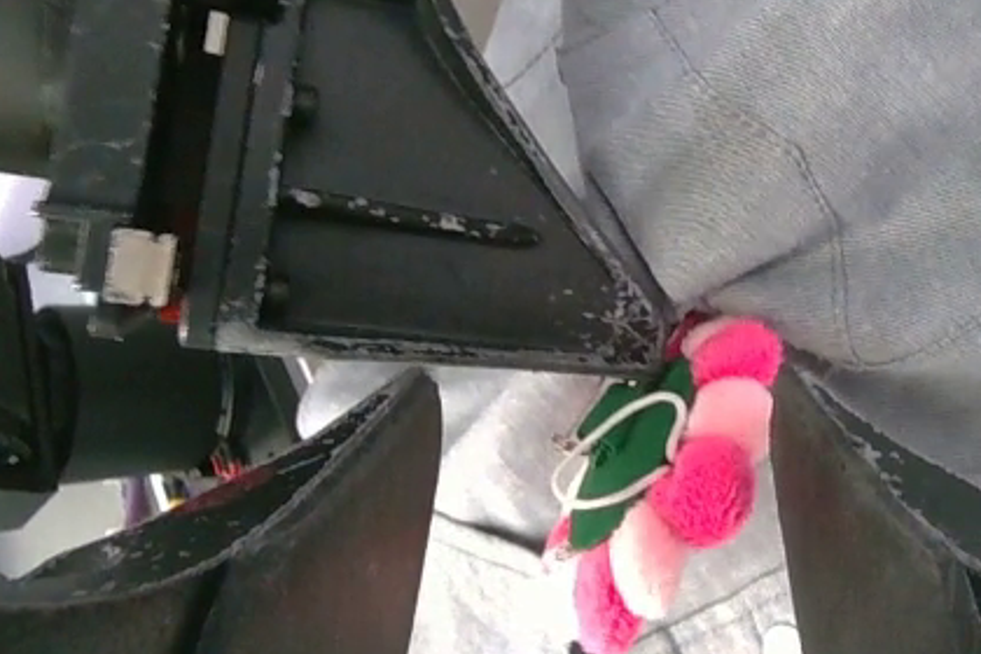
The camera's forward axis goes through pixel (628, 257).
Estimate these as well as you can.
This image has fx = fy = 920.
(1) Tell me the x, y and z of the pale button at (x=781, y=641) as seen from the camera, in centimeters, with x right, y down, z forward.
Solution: (3.3, 8.2, 19.5)
